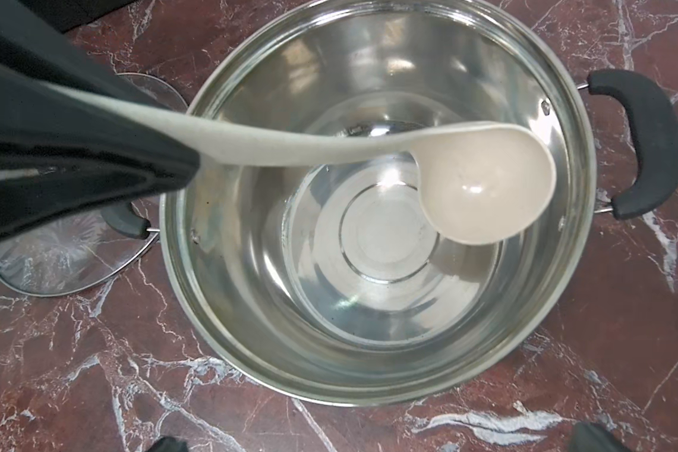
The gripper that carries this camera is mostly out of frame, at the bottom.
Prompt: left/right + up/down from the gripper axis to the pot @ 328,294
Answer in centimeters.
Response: The gripper should go 4.1 cm left and 11.6 cm down.

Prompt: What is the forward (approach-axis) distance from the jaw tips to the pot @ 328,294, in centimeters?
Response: That'd be 20.9 cm.

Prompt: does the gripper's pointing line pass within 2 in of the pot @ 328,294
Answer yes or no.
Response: no

